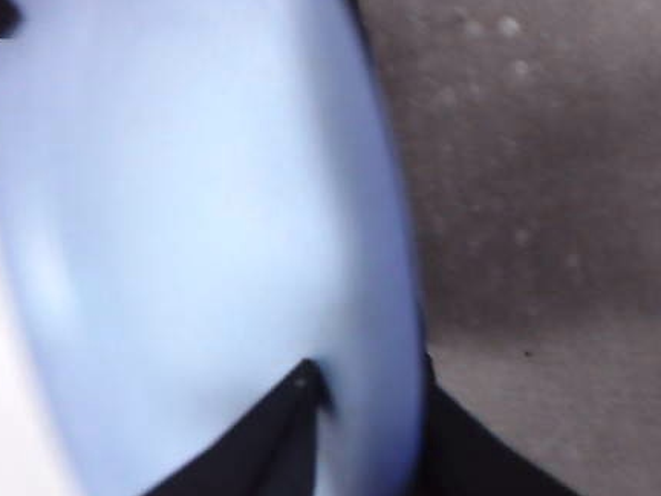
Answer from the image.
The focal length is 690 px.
the blue plate at 193,227 depth from viewpoint	176 millimeters
camera-to-spot at 204,418 distance	186 millimeters
